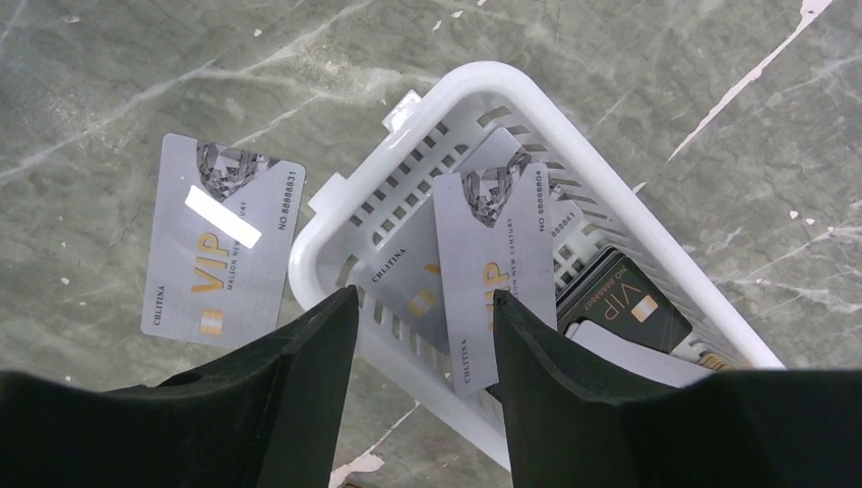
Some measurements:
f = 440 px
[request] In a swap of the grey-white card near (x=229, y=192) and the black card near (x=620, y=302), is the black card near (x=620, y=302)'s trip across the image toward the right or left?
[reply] left
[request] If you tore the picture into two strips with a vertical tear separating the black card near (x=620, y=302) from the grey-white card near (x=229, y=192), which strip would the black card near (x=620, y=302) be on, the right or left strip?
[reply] right
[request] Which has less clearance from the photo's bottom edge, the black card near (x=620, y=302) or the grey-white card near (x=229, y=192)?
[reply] the black card
